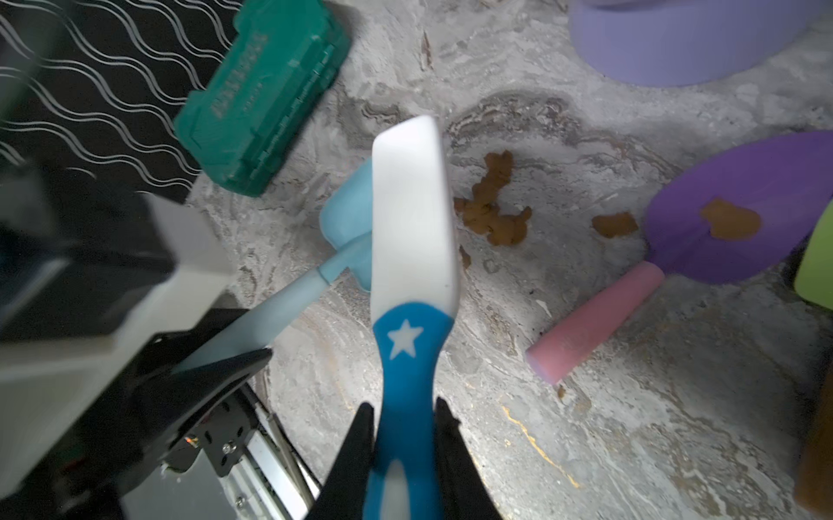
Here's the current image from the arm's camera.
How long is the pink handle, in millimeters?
106
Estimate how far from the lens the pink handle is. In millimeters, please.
190
